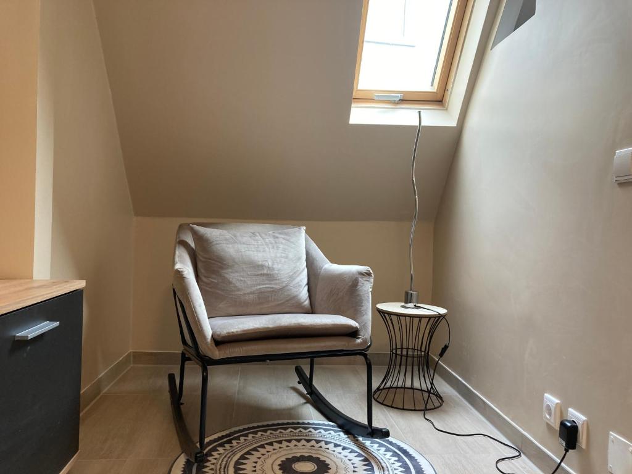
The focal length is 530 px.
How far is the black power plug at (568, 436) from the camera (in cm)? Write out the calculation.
Edge pixels: (569, 419), (567, 450)
True size ~ 9.8 cm
Size in the image = sqrt((569 - 567)**2 + (450 - 419)**2) = 31 px
Distance from the camera = focal length * true size / size in the image = 530 * 9.8 / 31 = 167.5 cm
